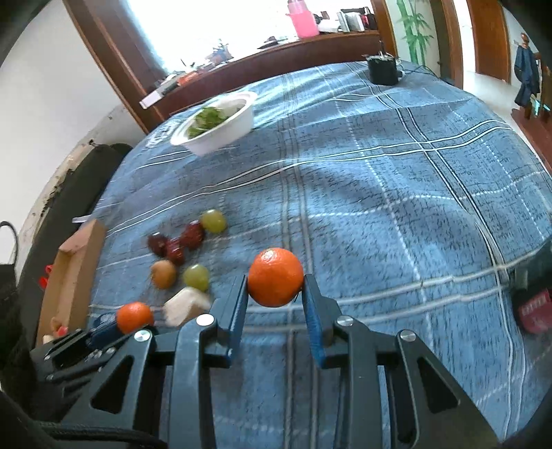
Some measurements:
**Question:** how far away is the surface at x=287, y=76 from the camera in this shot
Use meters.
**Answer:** I'd estimate 0.421 m.

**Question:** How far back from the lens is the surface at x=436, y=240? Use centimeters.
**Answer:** 11.8 cm.

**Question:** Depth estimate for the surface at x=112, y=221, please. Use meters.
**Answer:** I'd say 0.326 m.

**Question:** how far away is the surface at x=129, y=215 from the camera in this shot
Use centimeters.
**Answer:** Looks like 30.9 cm.

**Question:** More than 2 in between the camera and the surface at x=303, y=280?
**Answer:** yes

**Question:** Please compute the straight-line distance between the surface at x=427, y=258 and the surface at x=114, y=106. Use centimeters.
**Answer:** Somewhere around 186.3 cm.

